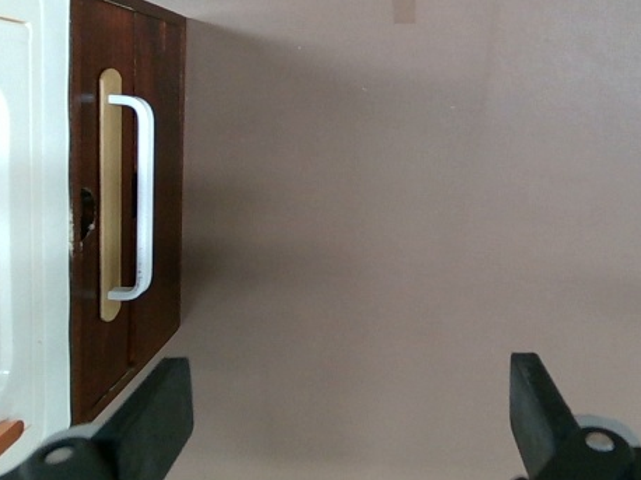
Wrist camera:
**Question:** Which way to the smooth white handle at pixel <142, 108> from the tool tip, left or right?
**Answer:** left

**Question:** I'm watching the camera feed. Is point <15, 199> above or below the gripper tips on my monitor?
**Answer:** above

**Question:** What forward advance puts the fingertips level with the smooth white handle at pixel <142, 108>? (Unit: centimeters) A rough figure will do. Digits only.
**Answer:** 28

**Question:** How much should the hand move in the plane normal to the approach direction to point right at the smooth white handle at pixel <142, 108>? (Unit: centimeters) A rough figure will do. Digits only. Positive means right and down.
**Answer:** -18, -5

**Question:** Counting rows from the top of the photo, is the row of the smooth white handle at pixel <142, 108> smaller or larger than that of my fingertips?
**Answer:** smaller

